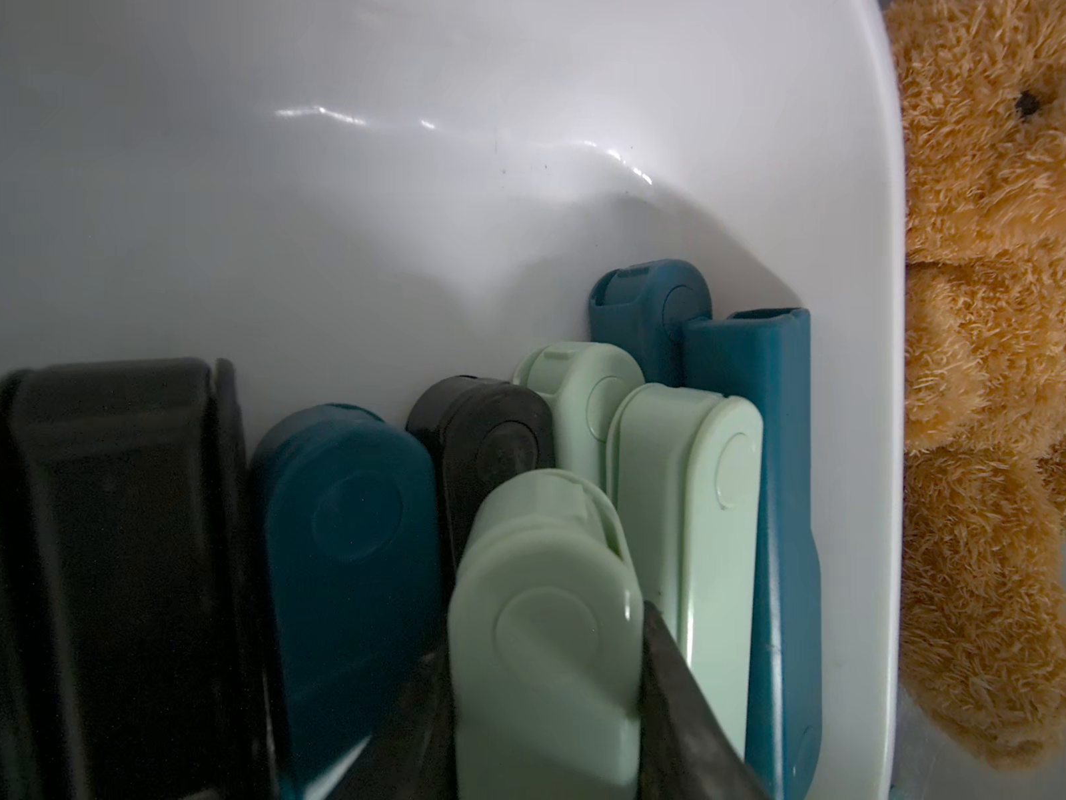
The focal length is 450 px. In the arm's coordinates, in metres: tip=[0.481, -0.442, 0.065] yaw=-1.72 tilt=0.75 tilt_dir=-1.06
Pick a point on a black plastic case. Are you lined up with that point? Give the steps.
Black plastic case: at (480, 437)
Spot straight below the gripper: (551, 636)
Gap right in the image ≈ -0.012 m
Gap up in the image ≈ 0.040 m
Image right, in the arm's axes = (cos(yaw), sin(yaw)) = (cos(-1.72), sin(-1.72)) = (-0.149, -0.989)
Image up, in the arm's axes = (-sin(yaw), cos(yaw)) = (0.989, -0.149)
Move = gap right · image right + gap up · image up = -0.012 · (-0.149, -0.989) + 0.040 · (0.989, -0.149) = (0.041, 0.006) m
Goal = tip + move = (0.481, -0.442) + (0.041, 0.006) = (0.522, -0.436) m
Distance to move = √(0.041² + 0.006²) = 0.041 m
Lined up (within 0.02 m)? 0.041 ≥ 0.02, so no
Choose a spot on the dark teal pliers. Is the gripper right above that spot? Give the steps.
Dark teal pliers: at (348, 512)
Spot straight below the gripper: (551, 636)
Gap right in the image ≈ -0.038 m
Gap up in the image ≈ 0.030 m
Image right, in the arm's axes = (cos(yaw), sin(yaw)) = (cos(-1.72), sin(-1.72)) = (-0.149, -0.989)
Image up, in the arm's axes = (-sin(yaw), cos(yaw)) = (0.989, -0.149)
Move = gap right · image right + gap up · image up = -0.038 · (-0.149, -0.989) + 0.030 · (0.989, -0.149) = (0.035, 0.033) m
Goal = tip + move = (0.481, -0.442) + (0.035, 0.033) = (0.516, -0.409) m
Distance to move = √(0.035² + 0.033²) = 0.048 m
Lined up (within 0.02 m)? 0.048 ≥ 0.02, so no
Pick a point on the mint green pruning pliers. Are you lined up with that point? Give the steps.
Mint green pruning pliers: at (545, 624)
Spot straight below the gripper: (551, 636)
Gap right in the image ≈ -0.016 m
Gap up in the image ≈ 0.016 m
Image right, in the arm's axes = (cos(yaw), sin(yaw)) = (cos(-1.72), sin(-1.72)) = (-0.149, -0.989)
Image up, in the arm's axes = (-sin(yaw), cos(yaw)) = (0.989, -0.149)
Move = gap right · image right + gap up · image up = -0.016 · (-0.149, -0.989) + 0.016 · (0.989, -0.149) = (0.018, 0.013) m
Goal = tip + move = (0.481, -0.442) + (0.018, 0.013) = (0.499, -0.429) m
Distance to move = √(0.018² + 0.013²) = 0.022 m
Lined up (within 0.02 m)? 0.022 ≥ 0.02, so no
